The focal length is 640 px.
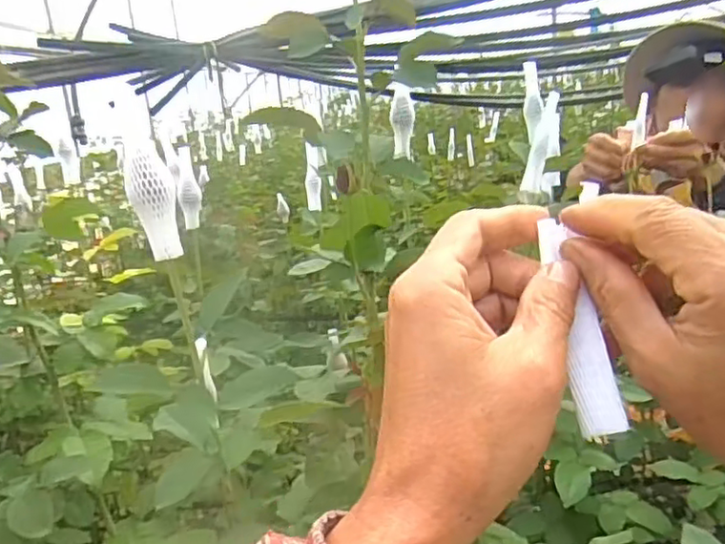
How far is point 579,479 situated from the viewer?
0.652 metres

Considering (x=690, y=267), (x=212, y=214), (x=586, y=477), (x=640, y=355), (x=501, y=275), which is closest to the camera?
(x=690, y=267)

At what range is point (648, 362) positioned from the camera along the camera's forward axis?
249mm

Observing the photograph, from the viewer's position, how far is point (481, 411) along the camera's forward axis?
8.99 inches

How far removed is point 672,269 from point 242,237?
2.510ft

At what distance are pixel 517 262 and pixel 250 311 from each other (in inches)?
27.77

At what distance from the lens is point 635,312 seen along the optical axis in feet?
0.844

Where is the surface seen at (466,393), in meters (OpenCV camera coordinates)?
(0.037, 0.044, 0.232)

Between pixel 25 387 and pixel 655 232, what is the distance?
1.941ft

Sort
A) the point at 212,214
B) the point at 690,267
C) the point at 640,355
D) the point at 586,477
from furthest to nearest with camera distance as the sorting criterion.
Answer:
the point at 212,214 → the point at 586,477 → the point at 640,355 → the point at 690,267

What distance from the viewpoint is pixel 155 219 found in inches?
14.02

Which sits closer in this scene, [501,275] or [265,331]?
[501,275]

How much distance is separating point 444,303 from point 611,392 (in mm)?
80

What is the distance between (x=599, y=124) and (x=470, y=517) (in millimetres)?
2082

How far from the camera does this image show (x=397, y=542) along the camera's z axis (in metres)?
0.225

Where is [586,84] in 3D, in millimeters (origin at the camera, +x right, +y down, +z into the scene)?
(629, -527, 1799)

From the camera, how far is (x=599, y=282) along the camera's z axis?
268 mm

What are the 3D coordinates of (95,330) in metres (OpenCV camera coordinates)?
(-0.268, 0.059, 0.643)

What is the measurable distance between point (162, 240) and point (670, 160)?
0.836m

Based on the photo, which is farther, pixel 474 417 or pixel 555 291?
pixel 555 291

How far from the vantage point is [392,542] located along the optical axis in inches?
8.88

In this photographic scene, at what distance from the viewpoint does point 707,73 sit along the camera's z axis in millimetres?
1244
